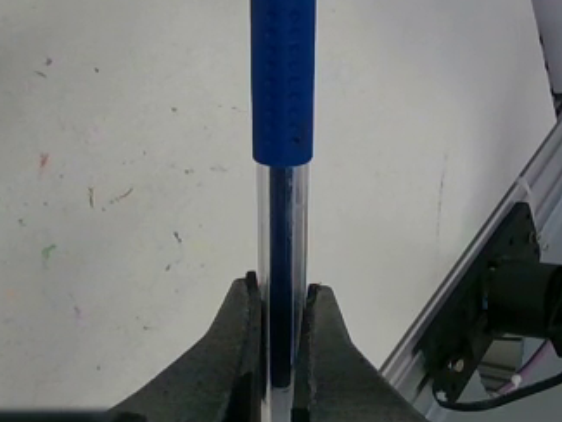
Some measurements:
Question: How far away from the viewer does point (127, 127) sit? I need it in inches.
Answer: 12.7 in

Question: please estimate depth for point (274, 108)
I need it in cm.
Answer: 10.8 cm

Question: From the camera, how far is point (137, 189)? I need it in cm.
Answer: 32.7 cm

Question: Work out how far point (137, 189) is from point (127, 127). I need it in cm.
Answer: 3.0 cm

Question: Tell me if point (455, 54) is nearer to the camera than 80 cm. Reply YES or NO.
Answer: YES

